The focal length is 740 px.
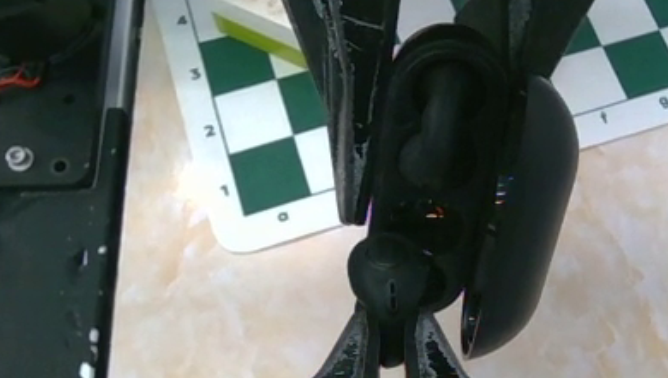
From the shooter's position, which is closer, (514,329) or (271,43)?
(514,329)

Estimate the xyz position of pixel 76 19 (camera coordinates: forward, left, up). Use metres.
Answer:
(0.420, 0.137, 0.091)

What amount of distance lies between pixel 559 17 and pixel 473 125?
29mm

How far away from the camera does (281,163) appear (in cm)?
40.9

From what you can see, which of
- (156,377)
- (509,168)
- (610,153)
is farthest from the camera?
(610,153)

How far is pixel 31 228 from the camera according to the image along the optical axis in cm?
40.5

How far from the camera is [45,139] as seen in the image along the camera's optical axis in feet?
1.361

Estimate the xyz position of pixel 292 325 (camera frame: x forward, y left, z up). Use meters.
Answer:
(0.376, 0.020, -0.069)

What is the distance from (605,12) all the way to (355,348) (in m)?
0.372

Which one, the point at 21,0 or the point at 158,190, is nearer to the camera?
the point at 21,0

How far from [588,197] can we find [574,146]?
0.268 metres

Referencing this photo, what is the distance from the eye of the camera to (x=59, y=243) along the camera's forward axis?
1.315 feet

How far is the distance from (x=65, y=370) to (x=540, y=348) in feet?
0.773

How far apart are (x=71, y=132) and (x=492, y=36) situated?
306mm

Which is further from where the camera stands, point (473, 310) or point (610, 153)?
point (610, 153)

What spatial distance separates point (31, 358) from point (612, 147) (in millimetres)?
322

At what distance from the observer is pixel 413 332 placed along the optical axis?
5.01 inches

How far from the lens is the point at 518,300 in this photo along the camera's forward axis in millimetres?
146

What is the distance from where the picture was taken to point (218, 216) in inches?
15.76

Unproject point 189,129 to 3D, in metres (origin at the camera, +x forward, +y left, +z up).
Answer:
(0.421, 0.078, 0.032)

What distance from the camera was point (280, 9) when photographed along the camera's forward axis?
0.398 meters

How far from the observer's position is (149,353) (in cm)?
37.7

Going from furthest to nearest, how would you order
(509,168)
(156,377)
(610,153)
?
(610,153), (156,377), (509,168)
